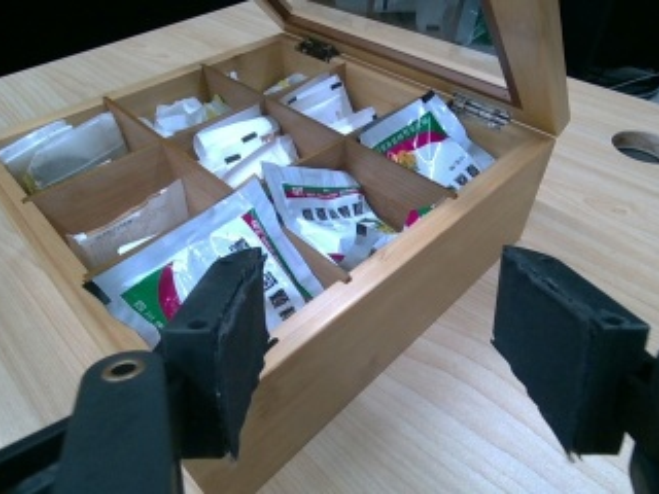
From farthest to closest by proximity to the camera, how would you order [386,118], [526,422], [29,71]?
[29,71], [386,118], [526,422]

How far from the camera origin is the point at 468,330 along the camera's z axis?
0.238 m

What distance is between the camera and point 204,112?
29.3 centimetres

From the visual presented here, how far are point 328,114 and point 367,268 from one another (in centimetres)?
15.9

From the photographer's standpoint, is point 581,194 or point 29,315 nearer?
point 29,315

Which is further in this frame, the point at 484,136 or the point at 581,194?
the point at 581,194

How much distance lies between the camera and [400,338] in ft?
0.712

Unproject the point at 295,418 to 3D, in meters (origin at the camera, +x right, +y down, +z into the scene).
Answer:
(-0.013, 0.068, 0.177)

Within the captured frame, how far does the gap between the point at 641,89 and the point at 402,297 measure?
82.24 inches

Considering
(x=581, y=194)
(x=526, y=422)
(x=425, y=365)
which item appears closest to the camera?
(x=526, y=422)

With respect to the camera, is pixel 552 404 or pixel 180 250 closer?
pixel 552 404

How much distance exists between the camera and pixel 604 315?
68 mm

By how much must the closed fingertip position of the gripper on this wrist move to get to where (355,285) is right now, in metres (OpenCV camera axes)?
(-0.003, 0.008, 0.055)

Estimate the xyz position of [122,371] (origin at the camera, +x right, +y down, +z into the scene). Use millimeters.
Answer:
(-30, 18, 67)

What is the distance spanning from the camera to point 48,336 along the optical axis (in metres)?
0.246

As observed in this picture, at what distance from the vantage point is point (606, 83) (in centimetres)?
179.1

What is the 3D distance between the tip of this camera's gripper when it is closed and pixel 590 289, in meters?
0.048

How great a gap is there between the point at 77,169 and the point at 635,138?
16.93 inches

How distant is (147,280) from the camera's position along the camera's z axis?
0.172 m

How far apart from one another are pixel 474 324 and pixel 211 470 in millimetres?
155

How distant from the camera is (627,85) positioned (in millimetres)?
1770

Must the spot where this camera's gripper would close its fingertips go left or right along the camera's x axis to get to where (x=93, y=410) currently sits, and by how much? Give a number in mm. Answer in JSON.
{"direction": "left", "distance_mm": 42}

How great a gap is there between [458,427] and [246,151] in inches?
7.12

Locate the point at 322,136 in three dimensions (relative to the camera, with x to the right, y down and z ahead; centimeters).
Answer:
(-0.4, -6.2, 25.3)

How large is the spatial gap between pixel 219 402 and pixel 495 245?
21.9 centimetres

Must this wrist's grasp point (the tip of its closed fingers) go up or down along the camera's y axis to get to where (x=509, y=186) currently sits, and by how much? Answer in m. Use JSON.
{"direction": "up", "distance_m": 0.037}

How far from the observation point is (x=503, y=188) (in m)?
0.214
